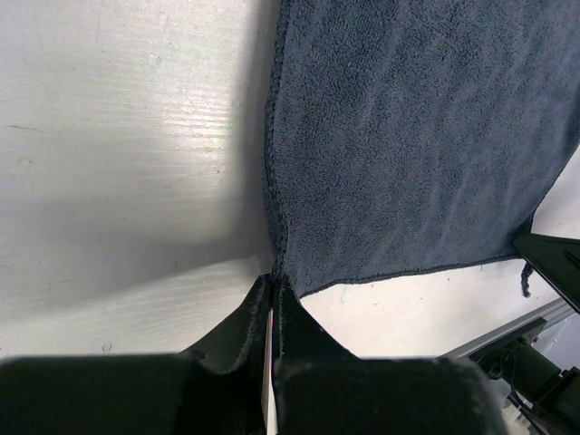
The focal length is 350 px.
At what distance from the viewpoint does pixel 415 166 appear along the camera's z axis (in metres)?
0.194

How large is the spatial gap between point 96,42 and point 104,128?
2.3 centimetres

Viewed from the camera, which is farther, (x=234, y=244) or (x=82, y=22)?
(x=234, y=244)

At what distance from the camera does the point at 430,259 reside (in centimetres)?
25.9

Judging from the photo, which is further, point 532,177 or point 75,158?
point 532,177

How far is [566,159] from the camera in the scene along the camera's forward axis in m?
0.290

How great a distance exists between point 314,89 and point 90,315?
0.123 metres

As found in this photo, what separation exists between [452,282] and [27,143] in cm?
30.3

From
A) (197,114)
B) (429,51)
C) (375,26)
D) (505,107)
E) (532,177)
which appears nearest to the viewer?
(197,114)

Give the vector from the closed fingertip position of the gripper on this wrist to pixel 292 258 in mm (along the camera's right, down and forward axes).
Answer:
(6, -5, 28)

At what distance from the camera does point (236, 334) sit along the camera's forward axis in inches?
3.34

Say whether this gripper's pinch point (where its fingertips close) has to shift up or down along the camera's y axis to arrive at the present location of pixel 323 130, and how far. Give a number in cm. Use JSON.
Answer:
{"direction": "up", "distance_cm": 6.2}

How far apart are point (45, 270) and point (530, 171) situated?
30.6cm

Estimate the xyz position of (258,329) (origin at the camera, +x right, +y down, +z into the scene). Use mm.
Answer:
(-9, 27, 88)

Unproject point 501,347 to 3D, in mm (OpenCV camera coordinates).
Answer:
(279, 172, 473)

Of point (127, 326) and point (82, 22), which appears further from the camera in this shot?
point (127, 326)

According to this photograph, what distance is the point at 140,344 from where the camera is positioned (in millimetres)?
155

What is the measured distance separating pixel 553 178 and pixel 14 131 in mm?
357

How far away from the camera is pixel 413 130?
0.179 m

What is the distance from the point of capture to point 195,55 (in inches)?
4.20

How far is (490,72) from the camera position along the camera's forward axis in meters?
0.189

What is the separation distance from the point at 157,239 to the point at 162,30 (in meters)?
0.071

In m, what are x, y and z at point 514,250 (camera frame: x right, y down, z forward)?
(0.203, 0.028, 0.326)

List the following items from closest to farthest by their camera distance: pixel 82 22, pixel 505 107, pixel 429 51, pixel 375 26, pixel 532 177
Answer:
pixel 82 22 < pixel 375 26 < pixel 429 51 < pixel 505 107 < pixel 532 177

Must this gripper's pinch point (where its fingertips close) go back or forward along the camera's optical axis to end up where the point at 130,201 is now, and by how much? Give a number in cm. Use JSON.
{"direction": "back", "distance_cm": 2.9}

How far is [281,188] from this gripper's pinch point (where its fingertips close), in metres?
0.038

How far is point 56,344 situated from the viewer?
0.436 feet
